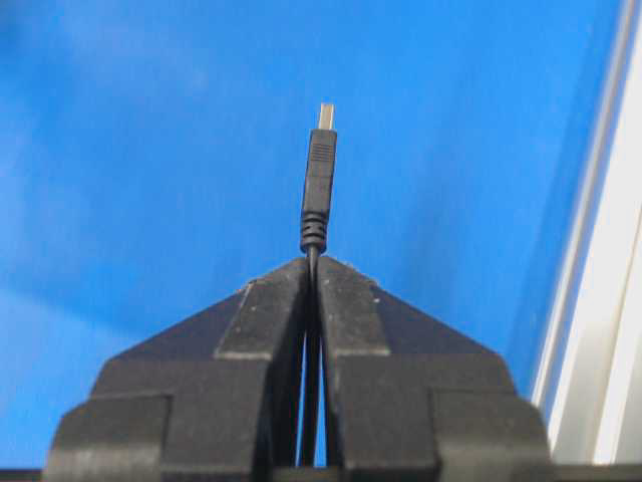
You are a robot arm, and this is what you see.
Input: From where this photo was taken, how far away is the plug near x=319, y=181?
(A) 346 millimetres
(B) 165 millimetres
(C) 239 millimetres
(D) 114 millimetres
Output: (B)
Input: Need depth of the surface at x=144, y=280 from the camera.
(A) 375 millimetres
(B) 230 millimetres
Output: (B)
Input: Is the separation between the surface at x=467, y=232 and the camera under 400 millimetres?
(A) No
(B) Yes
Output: (B)
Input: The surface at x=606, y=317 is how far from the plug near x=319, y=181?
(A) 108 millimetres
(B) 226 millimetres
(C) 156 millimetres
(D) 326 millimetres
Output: (A)
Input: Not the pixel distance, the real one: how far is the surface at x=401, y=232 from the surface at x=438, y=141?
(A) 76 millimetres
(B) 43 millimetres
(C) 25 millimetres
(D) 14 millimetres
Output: (B)
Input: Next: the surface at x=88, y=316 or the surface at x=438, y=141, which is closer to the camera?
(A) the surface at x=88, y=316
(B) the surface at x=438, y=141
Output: (A)
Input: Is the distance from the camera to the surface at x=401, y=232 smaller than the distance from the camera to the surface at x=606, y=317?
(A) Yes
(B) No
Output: (B)
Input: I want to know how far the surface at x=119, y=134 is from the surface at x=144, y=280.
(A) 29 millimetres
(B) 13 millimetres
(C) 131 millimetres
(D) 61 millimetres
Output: (D)
